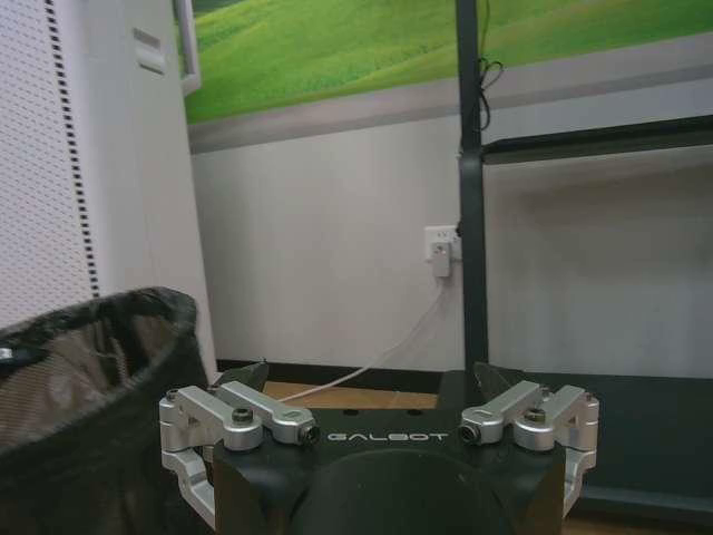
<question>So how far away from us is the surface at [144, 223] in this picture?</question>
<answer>850 mm</answer>
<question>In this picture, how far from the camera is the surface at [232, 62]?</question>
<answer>1180 mm</answer>
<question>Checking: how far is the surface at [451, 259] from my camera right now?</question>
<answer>1056 mm</answer>
